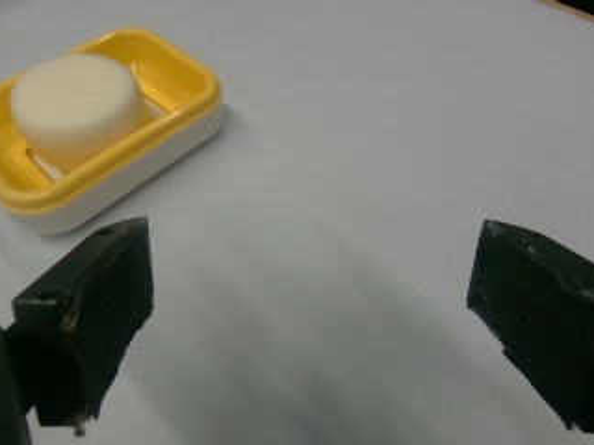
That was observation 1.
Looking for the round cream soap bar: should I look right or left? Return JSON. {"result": "left"}
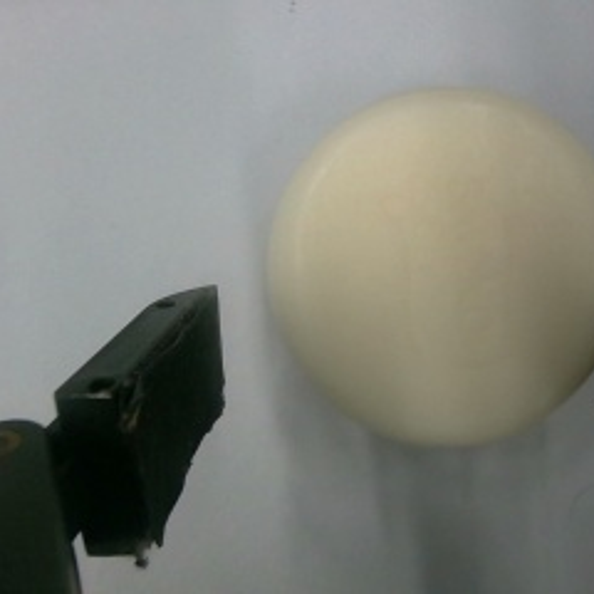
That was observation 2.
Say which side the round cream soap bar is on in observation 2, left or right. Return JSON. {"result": "right"}
